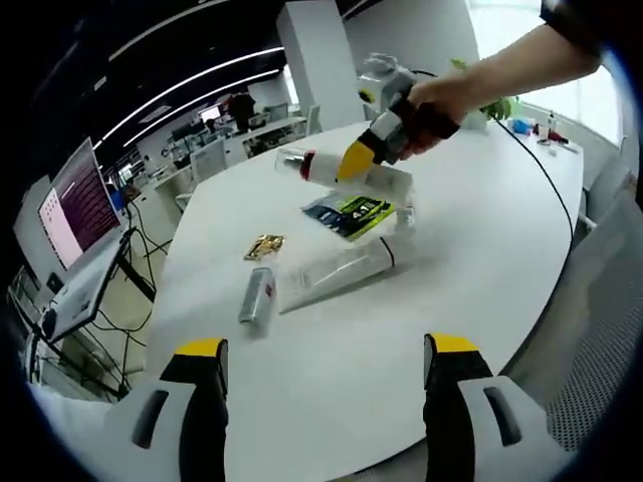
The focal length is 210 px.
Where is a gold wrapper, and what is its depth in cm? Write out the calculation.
Pixel: (268, 243)
Edge pixels: (245, 255), (284, 236)
Size in the image = √((284 - 245)² + (255 - 236)²) = 43 px
Real size ≈ 7.9 cm
Depth = focal length × real size / size in the image = 210 × 7.9 / 43 = 38.6 cm
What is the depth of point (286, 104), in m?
3.243
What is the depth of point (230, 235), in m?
0.434
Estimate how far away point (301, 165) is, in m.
0.248
